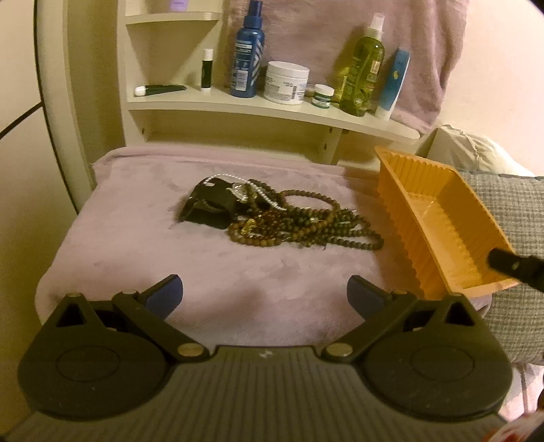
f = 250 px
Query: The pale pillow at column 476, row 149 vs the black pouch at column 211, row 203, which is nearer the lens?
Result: the black pouch
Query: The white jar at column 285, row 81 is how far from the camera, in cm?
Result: 31.7 centimetres
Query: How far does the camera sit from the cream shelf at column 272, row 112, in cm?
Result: 32.8 centimetres
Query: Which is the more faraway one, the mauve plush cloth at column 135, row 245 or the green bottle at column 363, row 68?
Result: the green bottle
